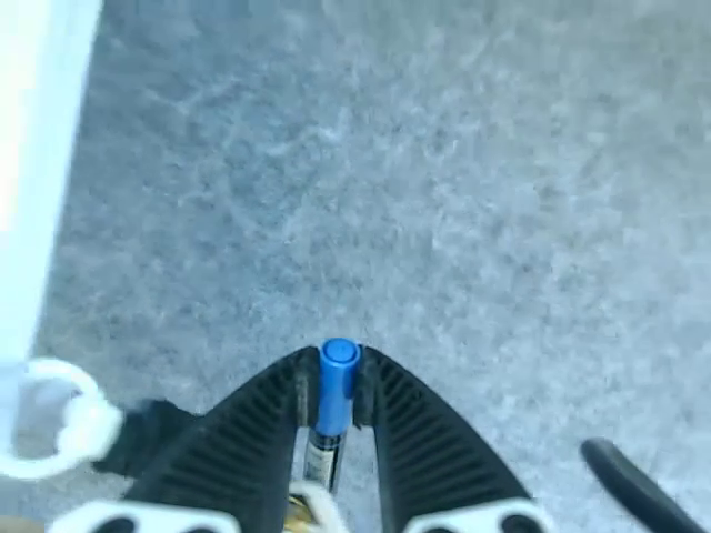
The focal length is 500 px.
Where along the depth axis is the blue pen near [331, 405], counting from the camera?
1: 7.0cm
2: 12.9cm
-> 2
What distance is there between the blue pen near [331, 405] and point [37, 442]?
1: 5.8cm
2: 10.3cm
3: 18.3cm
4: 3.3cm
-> 3
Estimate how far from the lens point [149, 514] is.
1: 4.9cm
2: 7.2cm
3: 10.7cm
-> 2
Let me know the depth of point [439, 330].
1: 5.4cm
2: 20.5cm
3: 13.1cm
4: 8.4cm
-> 2
